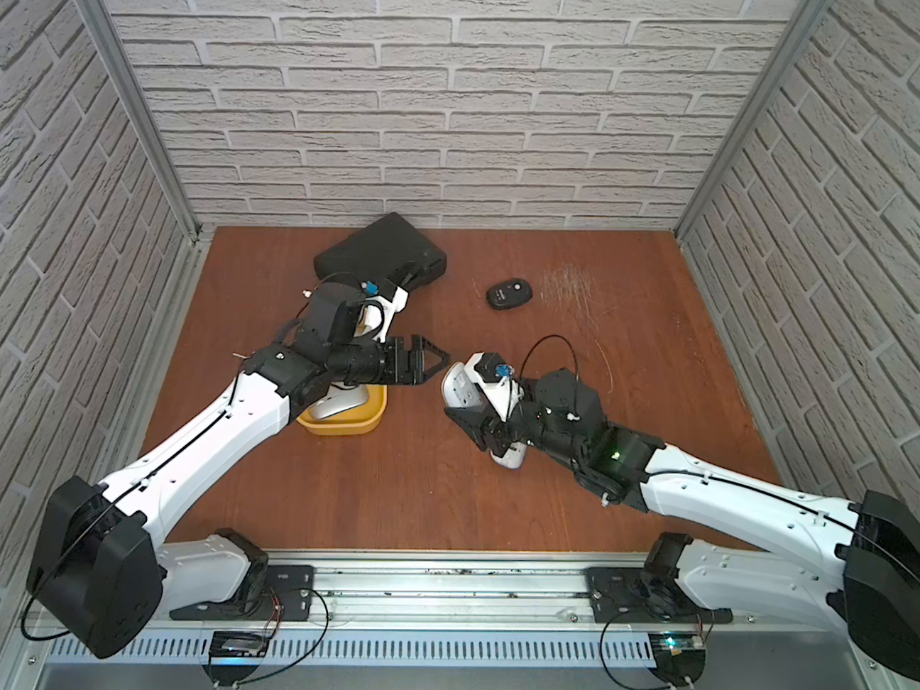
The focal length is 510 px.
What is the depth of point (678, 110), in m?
1.026
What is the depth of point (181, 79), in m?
0.976
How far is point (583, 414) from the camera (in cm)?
57.7
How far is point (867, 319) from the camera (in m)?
0.759
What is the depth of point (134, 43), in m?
0.919
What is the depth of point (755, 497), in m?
0.497
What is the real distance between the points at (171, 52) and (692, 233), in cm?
118.9
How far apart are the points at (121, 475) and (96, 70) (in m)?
0.760
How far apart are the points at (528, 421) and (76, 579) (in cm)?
50.4
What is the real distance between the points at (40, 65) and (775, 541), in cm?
107.9
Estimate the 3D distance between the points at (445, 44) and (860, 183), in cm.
69.0
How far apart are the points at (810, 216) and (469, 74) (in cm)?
63.9
